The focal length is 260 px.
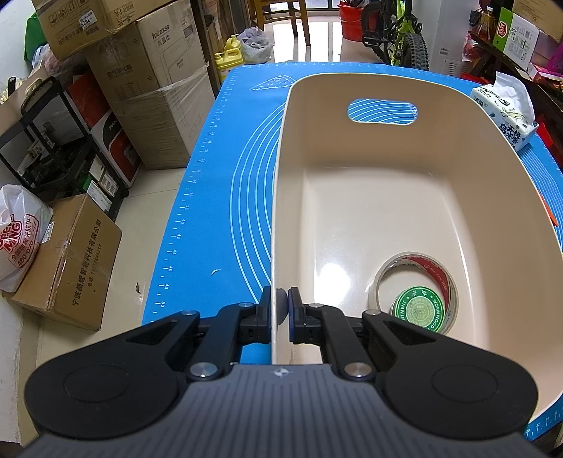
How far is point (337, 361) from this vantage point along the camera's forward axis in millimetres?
63

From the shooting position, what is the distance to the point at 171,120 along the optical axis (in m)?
0.79

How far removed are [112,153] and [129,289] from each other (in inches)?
20.59

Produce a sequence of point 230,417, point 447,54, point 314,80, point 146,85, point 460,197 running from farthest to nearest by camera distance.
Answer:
point 447,54 → point 146,85 → point 460,197 → point 314,80 → point 230,417

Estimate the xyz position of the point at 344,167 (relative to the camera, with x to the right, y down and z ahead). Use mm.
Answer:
(74, -75, 298)

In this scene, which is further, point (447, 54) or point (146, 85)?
point (447, 54)

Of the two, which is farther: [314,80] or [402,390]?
[314,80]

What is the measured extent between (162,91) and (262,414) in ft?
2.88

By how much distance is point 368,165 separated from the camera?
0.971ft

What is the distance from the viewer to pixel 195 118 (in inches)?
36.06

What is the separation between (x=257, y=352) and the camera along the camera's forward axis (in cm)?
19.5

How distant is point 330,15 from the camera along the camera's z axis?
6.971ft

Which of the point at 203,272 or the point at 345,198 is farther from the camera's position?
the point at 345,198

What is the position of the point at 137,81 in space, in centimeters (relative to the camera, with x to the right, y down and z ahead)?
(-45.4, -47.2, 63.8)

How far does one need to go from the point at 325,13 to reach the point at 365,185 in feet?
9.74

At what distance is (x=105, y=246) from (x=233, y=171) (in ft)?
2.26

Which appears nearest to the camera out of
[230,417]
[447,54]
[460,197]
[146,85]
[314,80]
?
[230,417]

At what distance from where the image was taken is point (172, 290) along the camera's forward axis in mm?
243

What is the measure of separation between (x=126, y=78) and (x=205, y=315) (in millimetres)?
807

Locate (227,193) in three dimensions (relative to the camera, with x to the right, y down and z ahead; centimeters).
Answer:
(-6.3, -4.4, 30.1)

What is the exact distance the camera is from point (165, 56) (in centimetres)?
64.0

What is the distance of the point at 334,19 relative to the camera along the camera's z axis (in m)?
2.06

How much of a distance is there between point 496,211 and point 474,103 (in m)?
0.11
